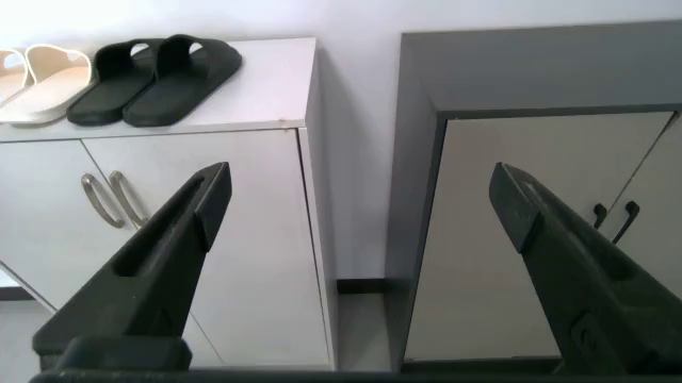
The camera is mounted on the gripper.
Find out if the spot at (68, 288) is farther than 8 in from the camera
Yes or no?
Yes

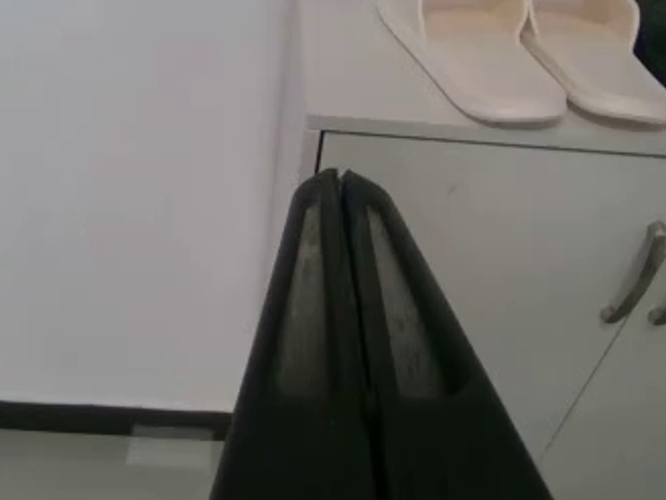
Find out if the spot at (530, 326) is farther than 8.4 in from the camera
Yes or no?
Yes

